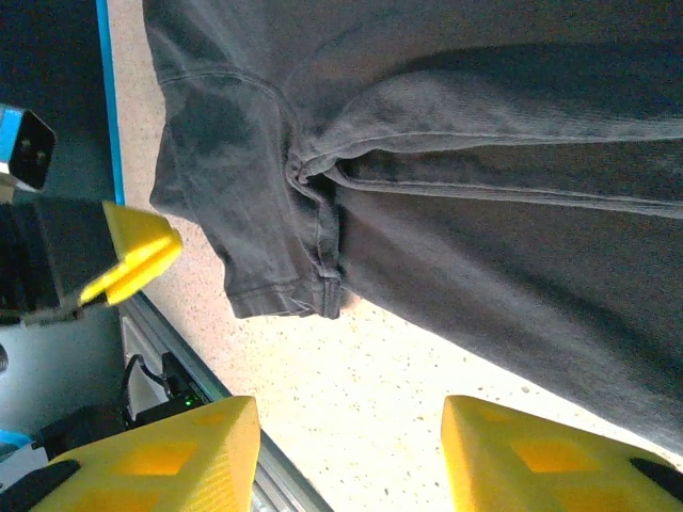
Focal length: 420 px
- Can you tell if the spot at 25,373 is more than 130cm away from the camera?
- No.
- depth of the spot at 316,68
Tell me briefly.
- 22.2cm, roughly.
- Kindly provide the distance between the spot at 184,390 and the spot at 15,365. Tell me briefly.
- Approximately 33.1cm.
